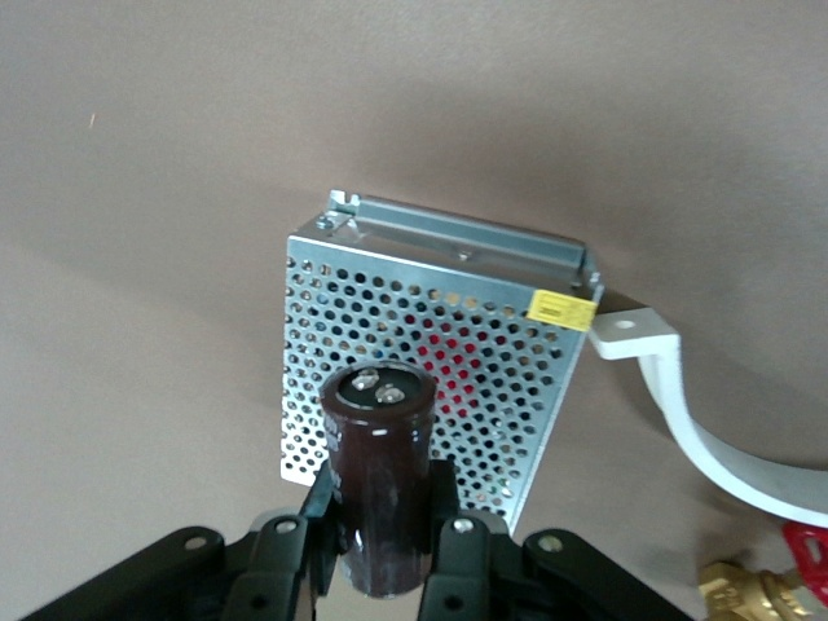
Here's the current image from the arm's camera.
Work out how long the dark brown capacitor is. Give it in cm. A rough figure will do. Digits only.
6
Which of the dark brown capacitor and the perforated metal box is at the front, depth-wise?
dark brown capacitor
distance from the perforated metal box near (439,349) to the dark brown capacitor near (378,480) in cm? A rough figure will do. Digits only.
6
